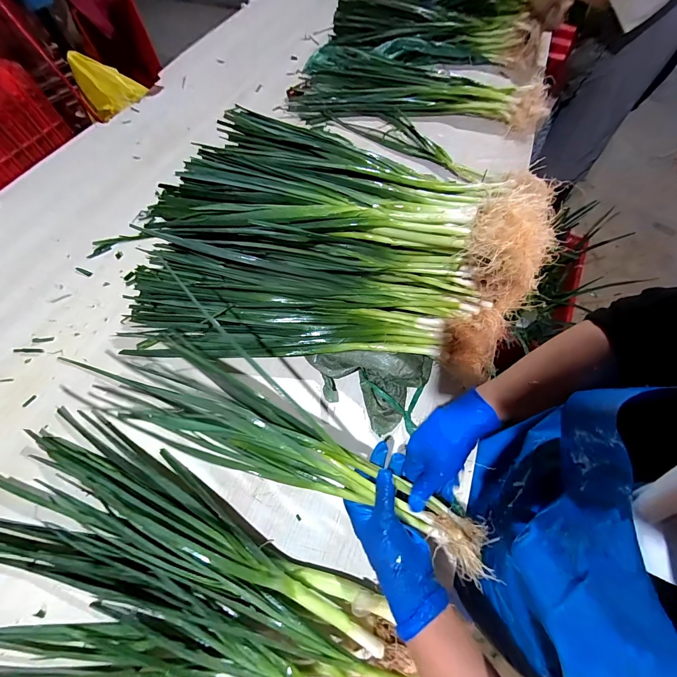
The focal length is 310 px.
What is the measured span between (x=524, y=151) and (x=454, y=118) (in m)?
0.227

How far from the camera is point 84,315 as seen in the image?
59.6 cm

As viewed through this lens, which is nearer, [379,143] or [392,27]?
[379,143]

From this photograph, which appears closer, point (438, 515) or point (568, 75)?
point (438, 515)

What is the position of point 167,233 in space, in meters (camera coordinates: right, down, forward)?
(-0.303, -0.186, 0.556)

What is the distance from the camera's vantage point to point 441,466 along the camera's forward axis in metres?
0.360

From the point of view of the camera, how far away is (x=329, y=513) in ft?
1.450

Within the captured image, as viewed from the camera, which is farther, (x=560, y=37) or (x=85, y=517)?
(x=560, y=37)

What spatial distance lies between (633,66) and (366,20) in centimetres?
85.0

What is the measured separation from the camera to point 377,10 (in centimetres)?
109.9

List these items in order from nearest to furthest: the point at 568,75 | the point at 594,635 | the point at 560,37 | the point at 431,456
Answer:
the point at 594,635 → the point at 431,456 → the point at 568,75 → the point at 560,37

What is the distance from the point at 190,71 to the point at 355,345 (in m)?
1.182

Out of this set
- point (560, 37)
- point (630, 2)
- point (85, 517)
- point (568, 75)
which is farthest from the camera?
point (560, 37)

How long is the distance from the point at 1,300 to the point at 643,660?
0.978 m

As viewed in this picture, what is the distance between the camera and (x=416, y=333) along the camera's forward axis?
509 millimetres

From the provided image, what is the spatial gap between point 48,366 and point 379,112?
1013mm

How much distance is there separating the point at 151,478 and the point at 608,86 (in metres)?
1.514

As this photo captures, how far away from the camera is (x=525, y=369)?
34.9 cm

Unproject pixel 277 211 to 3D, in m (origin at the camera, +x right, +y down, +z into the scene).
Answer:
(-0.101, -0.210, 0.519)

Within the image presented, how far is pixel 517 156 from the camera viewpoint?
823mm

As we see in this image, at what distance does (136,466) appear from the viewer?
0.452 metres

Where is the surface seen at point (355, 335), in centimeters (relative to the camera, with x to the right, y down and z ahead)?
(2.8, -0.6, 52.2)

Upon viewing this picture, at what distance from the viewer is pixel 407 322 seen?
1.737ft
